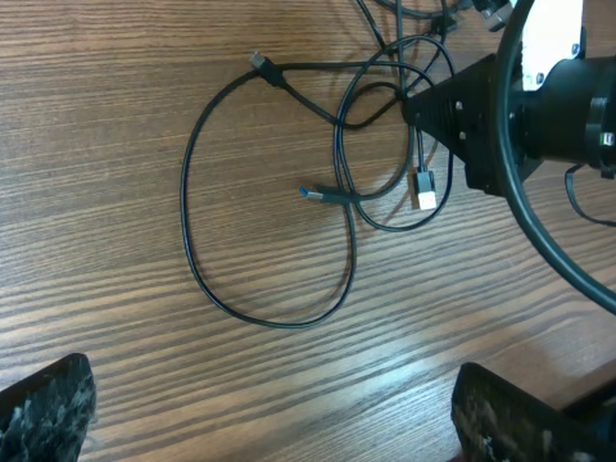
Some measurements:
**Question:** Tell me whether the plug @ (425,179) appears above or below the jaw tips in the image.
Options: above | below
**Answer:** above

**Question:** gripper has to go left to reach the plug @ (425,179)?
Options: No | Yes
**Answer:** No

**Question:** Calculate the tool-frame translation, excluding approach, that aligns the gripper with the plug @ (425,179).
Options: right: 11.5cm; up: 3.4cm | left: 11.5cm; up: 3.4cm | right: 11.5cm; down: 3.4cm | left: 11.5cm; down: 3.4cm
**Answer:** right: 11.5cm; down: 3.4cm

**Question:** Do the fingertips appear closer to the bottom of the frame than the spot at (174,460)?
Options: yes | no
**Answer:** no

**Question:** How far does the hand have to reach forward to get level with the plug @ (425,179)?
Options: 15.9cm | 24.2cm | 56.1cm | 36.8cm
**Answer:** 24.2cm

